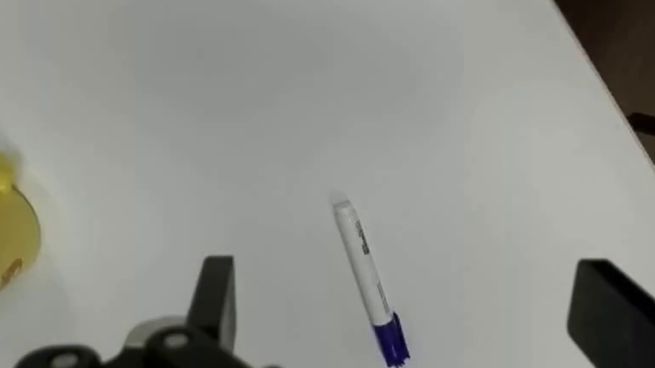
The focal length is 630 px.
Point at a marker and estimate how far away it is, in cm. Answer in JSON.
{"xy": [383, 317], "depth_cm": 46.8}
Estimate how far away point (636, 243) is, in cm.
44.9
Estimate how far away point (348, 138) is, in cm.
44.6
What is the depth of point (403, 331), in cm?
48.0
